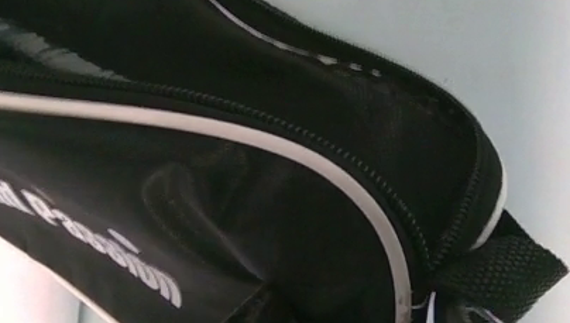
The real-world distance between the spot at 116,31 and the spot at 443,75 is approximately 13.2 cm.
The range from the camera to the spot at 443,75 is 20.8 cm.
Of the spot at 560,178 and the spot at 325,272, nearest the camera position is the spot at 325,272.
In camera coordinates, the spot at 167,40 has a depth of 24.9 cm.
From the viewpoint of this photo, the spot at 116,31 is 25.7 cm away.
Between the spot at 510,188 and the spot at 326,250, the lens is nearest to the spot at 326,250.
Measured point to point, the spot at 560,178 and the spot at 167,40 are 15.7 cm apart.
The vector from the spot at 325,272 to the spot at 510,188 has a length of 9.7 cm.
